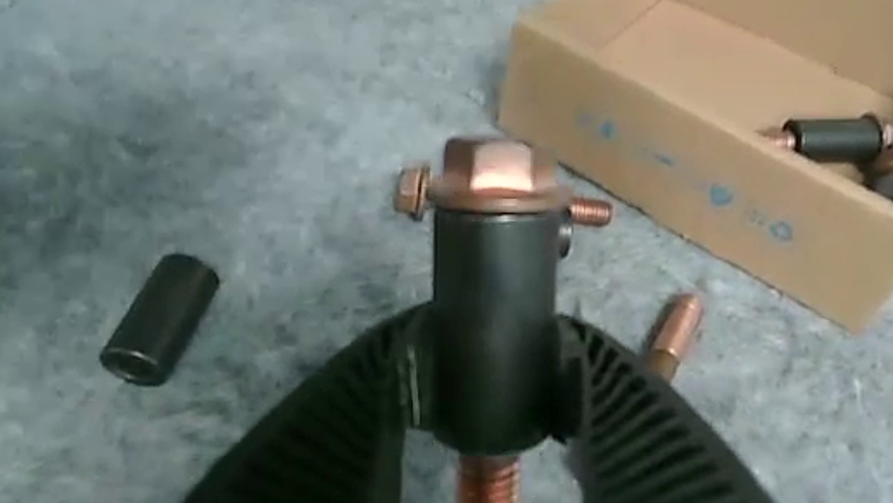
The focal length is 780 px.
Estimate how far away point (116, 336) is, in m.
0.206
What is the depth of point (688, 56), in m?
0.357
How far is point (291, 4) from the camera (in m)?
0.348
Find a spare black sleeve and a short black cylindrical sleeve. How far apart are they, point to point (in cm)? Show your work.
Spare black sleeve: pixel (159, 315), depth ≈ 21.2 cm
Short black cylindrical sleeve: pixel (491, 301), depth ≈ 10.7 cm
Gap across the image ≈ 9.8 cm
Depth gap = 21.2 - 10.7 = 10.5 cm
Total distance = √(gap across the image² + depth gap²) = √(9.8² + 10.5²) = 14.4 cm
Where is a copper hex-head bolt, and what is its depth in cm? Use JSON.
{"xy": [491, 171], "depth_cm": 10.4}
